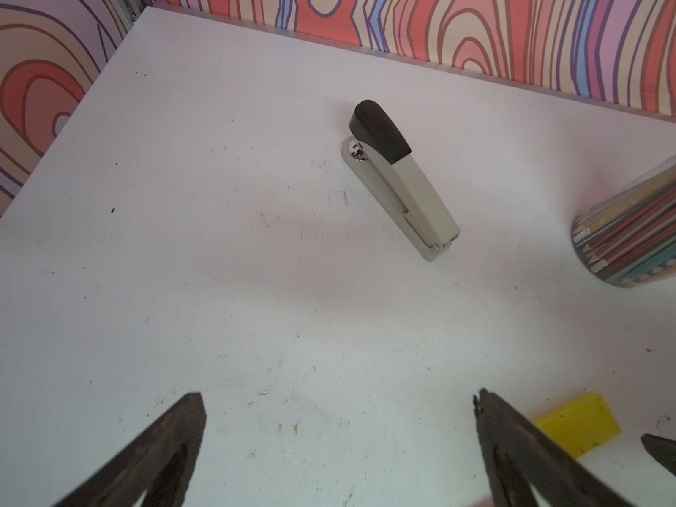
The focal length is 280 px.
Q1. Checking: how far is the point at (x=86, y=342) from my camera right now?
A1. ~226 mm

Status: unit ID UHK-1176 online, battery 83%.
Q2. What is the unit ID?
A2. UHK-1176

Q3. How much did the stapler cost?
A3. Can't tell from the photo.

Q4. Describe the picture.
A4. A white, marked tabletop holds a grey and black stapler, a clear container of colored sticks and a yellow block, with dark gripper fingers at the bottom and a colorful swirly pattern behind.

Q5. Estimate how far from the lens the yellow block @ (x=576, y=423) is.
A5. ~223 mm

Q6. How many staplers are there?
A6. One stapler.

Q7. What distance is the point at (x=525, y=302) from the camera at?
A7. ~265 mm

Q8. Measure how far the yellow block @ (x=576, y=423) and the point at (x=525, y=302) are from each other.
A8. ~93 mm

